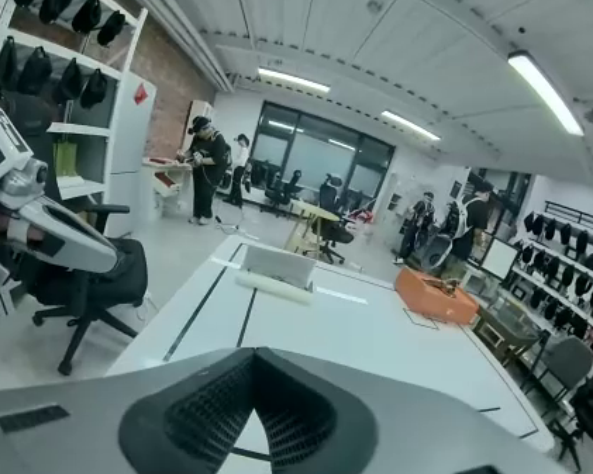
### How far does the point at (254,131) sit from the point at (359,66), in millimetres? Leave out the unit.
2745

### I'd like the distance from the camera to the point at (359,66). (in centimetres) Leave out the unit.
272.2

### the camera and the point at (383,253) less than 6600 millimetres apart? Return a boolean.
True

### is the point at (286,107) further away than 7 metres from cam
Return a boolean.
False

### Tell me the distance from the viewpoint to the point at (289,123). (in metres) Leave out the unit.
4.713

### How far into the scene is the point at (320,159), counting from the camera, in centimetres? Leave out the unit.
503.1

